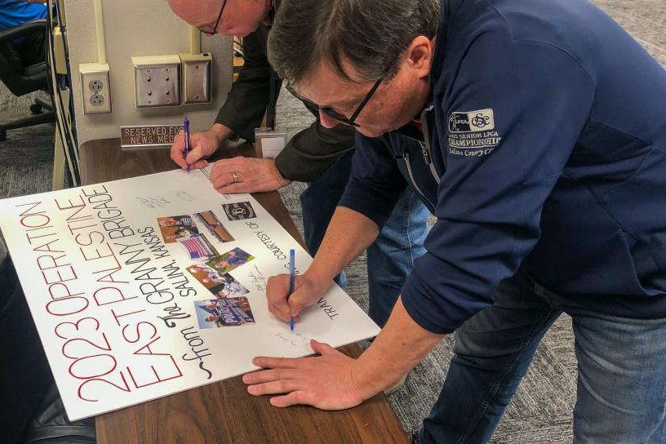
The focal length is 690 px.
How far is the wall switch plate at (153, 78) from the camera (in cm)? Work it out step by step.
Edges: (156, 55), (156, 107)
Real size ≈ 11.4 cm
Apparent size = 107 - 55 = 52 px
Depth = focal length × real size / apparent size = 690 × 11.4 / 52 = 151.3 cm
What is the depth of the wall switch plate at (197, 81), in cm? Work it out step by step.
Edges: (195, 53), (198, 104)
Real size ≈ 11.4 cm
Apparent size = √((198 - 195)² + (104 - 53)²) = 51 px
Depth = focal length × real size / apparent size = 690 × 11.4 / 51 = 154.2 cm
